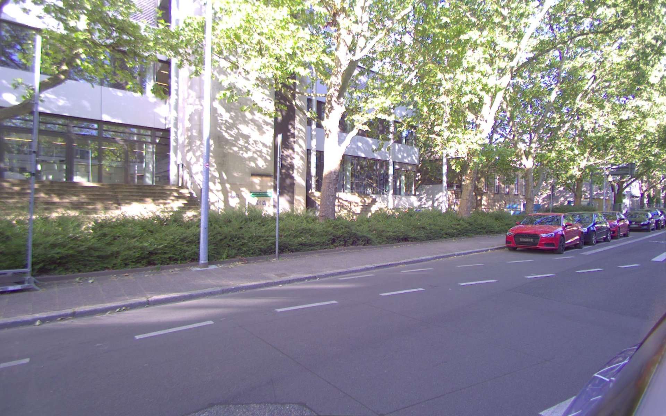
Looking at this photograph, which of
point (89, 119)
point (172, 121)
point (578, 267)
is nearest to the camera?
point (578, 267)

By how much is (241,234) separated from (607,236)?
17082mm

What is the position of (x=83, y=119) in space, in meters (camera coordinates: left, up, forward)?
(12.29, 4.08, 17.27)

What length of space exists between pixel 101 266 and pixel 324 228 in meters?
5.91

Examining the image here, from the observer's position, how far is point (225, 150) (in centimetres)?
1674

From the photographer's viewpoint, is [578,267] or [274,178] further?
[274,178]

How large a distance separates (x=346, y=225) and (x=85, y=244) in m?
7.00

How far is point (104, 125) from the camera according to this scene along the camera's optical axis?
2174 cm

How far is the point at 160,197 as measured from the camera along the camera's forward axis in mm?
14690

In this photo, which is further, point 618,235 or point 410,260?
point 618,235

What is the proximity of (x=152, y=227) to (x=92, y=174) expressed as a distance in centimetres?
1520

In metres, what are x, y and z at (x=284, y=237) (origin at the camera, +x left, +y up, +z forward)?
(1.24, -0.92, 9.64)

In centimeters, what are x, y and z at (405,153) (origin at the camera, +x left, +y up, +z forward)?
(-742, 468, 3326)

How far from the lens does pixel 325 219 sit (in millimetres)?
11314

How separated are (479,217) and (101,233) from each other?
52.4ft

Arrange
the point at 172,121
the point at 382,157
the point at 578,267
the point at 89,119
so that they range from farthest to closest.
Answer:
1. the point at 382,157
2. the point at 89,119
3. the point at 172,121
4. the point at 578,267

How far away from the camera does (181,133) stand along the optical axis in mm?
17239

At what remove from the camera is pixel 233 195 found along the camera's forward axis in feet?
55.9

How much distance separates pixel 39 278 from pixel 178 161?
1207cm

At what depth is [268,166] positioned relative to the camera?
720 inches

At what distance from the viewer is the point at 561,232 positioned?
39.1 ft

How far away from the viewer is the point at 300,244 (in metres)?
9.96

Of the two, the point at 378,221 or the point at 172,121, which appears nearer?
the point at 378,221
